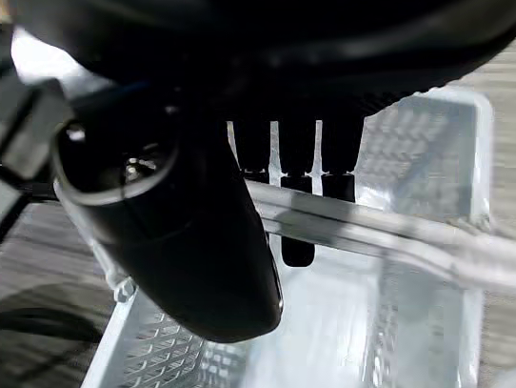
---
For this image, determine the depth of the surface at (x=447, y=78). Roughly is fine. 6 cm
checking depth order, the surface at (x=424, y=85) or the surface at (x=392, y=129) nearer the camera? The surface at (x=424, y=85)
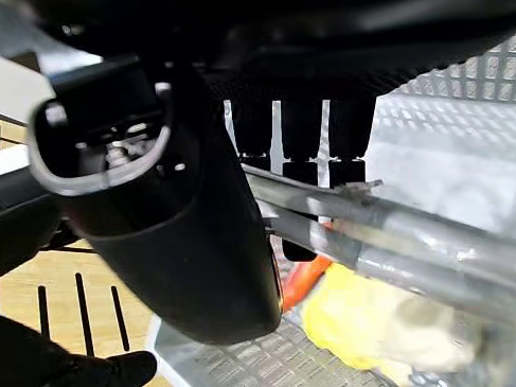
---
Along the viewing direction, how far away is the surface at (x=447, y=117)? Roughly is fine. 33 cm
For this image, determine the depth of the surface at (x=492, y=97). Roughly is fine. 30 cm
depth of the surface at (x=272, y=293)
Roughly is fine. 8 cm
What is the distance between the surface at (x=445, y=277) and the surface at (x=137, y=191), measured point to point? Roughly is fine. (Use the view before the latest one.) 13 cm
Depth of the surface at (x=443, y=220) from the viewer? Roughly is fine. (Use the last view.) 8 cm
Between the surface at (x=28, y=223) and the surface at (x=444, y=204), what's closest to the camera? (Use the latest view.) The surface at (x=28, y=223)
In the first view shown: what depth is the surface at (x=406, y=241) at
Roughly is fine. 12 cm
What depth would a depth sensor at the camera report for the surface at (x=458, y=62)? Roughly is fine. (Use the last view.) 6 cm
